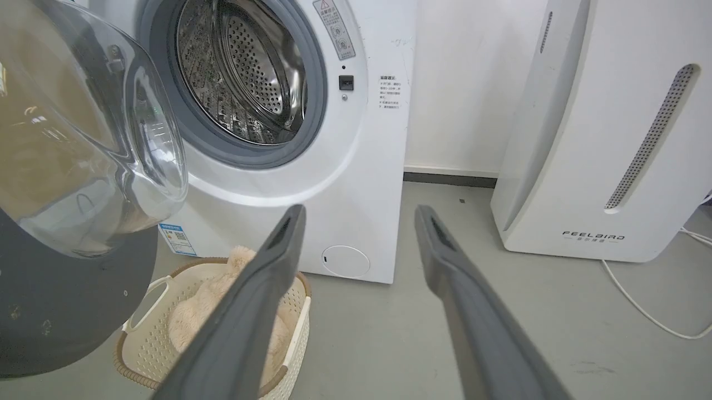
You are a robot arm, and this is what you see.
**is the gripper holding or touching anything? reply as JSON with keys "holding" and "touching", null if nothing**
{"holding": null, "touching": null}

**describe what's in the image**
A gripper's two grey fingers point toward an open white front-loading washing machine, with a basket holding a fluffy pale item on the floor and a white FEELBIRD appliance to the right.

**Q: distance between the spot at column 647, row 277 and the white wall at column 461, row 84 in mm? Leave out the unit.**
703

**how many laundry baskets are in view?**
Just one

